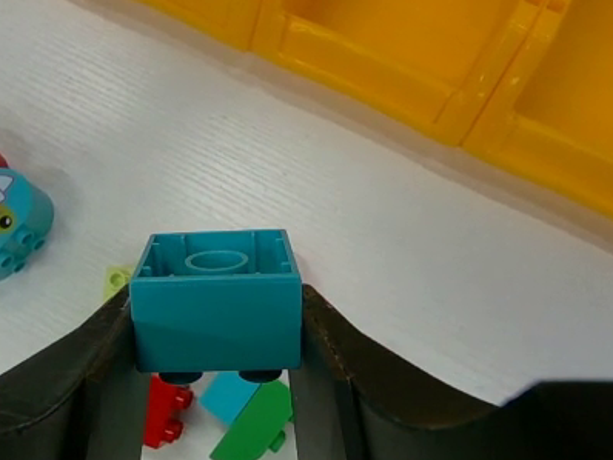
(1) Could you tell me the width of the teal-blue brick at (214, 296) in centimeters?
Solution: ~3.3 cm
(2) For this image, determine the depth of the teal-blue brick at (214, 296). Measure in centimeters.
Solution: ~11.5 cm
